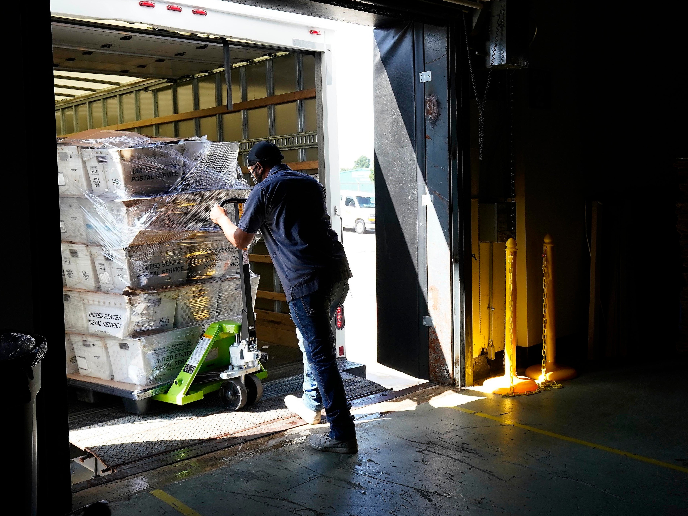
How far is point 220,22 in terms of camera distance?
19.0 ft

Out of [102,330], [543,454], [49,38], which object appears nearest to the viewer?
[49,38]

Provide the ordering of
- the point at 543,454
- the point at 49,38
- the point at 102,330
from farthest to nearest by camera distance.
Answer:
the point at 102,330, the point at 543,454, the point at 49,38

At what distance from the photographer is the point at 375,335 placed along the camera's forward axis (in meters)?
9.33

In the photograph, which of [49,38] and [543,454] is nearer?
[49,38]

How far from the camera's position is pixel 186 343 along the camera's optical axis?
591cm

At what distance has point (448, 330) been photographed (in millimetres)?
6075

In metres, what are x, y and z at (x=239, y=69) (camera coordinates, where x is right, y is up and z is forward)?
(-1.12, 2.03, 7.43)

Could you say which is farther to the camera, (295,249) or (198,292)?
(198,292)

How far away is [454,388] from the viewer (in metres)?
6.08

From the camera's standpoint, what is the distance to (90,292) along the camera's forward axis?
5.76 meters

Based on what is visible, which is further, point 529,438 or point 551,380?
point 551,380

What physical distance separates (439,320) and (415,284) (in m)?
0.41

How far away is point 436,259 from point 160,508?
3.18 metres

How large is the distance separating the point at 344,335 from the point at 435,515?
9.99 feet

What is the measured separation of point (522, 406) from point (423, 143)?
2.41 m

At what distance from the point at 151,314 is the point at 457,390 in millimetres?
2690

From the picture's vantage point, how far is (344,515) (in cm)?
374

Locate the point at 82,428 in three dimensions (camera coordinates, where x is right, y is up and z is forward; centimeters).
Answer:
(-201, -131, 538)

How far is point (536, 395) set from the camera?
5900mm

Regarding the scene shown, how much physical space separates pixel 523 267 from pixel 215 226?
2.85 metres

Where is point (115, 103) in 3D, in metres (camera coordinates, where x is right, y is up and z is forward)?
(-3.20, 2.17, 9.70)

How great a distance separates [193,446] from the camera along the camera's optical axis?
4.84 metres
